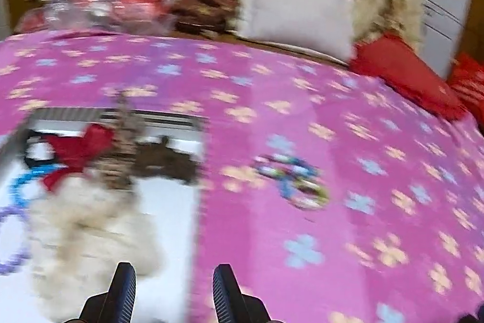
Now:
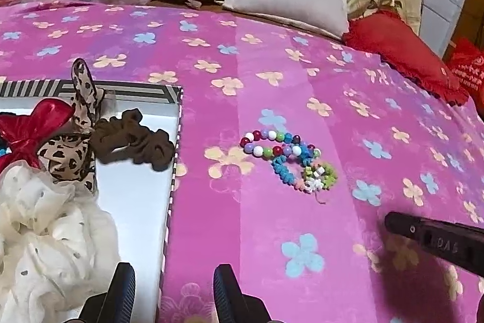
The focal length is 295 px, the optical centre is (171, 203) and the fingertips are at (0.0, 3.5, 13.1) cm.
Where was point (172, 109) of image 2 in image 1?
[196, 136]
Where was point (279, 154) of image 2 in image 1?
[285, 174]
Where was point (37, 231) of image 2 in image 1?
[96, 228]
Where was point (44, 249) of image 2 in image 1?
[104, 241]
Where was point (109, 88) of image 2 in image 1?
[143, 117]
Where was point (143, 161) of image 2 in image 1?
[175, 177]
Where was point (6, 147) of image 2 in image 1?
[59, 162]
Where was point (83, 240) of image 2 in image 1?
[135, 235]
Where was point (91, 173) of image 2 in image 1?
[132, 185]
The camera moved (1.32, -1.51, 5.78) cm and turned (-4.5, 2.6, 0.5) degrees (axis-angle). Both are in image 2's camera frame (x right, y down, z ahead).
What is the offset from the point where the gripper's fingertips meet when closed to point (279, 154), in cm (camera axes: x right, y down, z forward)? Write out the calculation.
Match in image 1: (285, 174)
Lens distortion: small
Corrected for the turn = (285, 174) rotated by (4.5, -2.6, -0.5) degrees = (271, 150)
Disparity in x = 271 − 279 = -8 px, too small to triangulate
Depth by eye ≈ 25.8 cm
Right of the camera ≈ 10.0 cm
Down from the camera ≈ -4.5 cm
Offset = (right, down, depth) − fingertips = (10.0, -4.5, 25.8) − (0.0, 3.5, 13.1) = (10.0, -8.0, 12.7) cm
Would the fingertips close on that exact spot? no
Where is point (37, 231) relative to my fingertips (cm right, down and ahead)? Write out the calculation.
Match in image 1: (96, 228)
Lens distortion: too large to triangulate
Depth by eye ≈ 17.6 cm
Right of the camera ≈ -8.7 cm
Down from the camera ≈ 1.8 cm
Offset = (right, down, depth) − fingertips = (-8.7, 1.8, 17.6) − (0.0, 3.5, 13.1) = (-8.7, -1.7, 4.5) cm
Would the fingertips close on that exact spot? no
